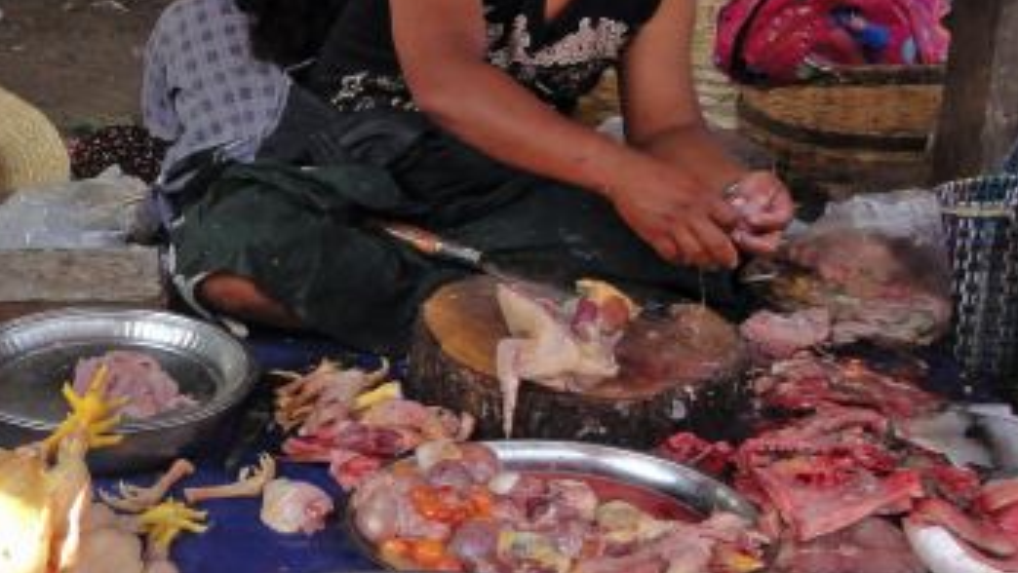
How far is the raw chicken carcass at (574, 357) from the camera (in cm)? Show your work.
Opposite edges: (510, 279), (510, 436)
Real span: about 29.1 cm
Apparent span = 436 - 279 = 157 px
Focal length: about 1600 px
Distance = focal length * real span / apparent span = 1600 * 29.1 / 157 = 296.6 cm
